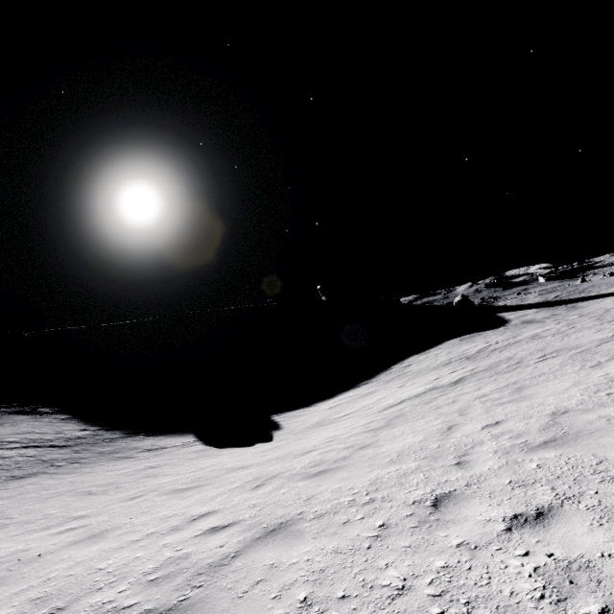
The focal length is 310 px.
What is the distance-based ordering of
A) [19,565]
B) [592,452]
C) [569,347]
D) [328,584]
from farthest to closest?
[569,347] → [19,565] → [592,452] → [328,584]

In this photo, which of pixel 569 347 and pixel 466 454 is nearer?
pixel 466 454

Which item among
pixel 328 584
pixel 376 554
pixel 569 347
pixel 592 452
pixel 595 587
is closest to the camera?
pixel 595 587

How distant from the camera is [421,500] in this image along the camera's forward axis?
13.1 feet

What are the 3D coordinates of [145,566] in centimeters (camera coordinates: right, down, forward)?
(-207, 332, 392)

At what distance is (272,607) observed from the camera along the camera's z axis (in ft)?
8.54

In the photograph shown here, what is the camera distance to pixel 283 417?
21.0 metres

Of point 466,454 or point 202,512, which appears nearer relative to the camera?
point 466,454

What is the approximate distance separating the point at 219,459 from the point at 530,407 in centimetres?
1082

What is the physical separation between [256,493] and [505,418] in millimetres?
5630

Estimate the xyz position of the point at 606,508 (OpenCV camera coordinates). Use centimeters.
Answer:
(277, 186, 283)

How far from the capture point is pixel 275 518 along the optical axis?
455 centimetres

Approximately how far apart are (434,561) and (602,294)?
5519 centimetres

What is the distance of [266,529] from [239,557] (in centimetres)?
70

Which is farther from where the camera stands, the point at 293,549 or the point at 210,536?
the point at 210,536

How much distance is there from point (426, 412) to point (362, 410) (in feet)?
20.2

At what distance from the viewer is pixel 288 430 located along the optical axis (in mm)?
16844

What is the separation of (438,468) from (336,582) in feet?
9.72

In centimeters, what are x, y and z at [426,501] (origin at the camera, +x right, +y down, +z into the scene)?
(153, 249, 394)

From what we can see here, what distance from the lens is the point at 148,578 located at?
3.57 metres

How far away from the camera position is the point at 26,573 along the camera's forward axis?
15.3 feet

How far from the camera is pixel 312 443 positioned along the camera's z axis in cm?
1088

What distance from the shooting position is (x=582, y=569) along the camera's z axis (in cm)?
222
